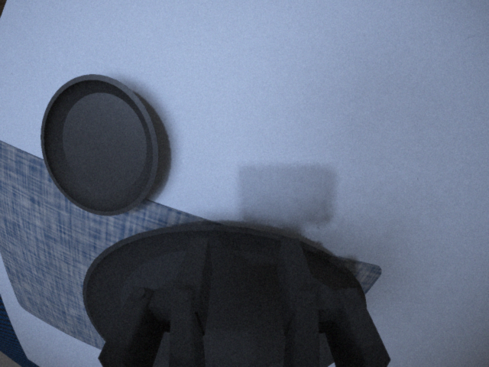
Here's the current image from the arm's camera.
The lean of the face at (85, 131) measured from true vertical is 90°.
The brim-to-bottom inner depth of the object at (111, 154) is 1.1 cm.
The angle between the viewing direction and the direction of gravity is 22°.
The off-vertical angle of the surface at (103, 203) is 36°.
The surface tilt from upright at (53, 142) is 38°.
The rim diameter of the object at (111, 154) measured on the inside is 8.0 cm.
